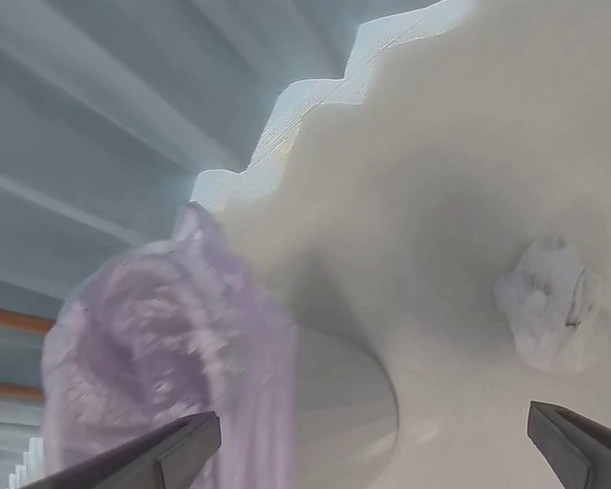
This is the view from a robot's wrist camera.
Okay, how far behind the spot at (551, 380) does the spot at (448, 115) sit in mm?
approx. 162 millimetres
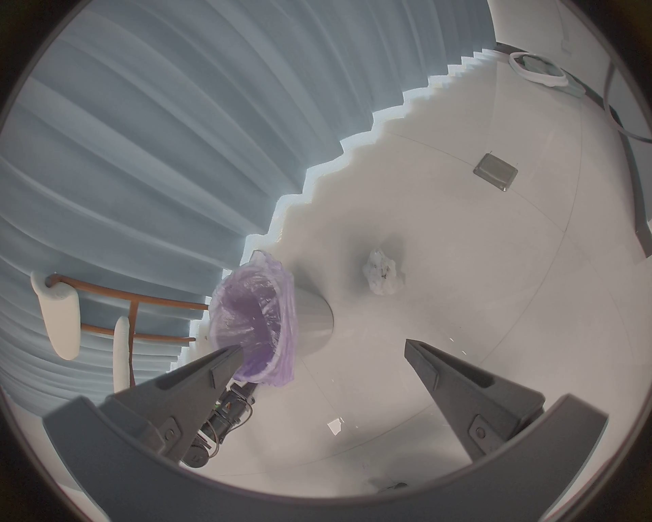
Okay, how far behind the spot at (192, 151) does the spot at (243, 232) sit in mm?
approx. 319 millimetres
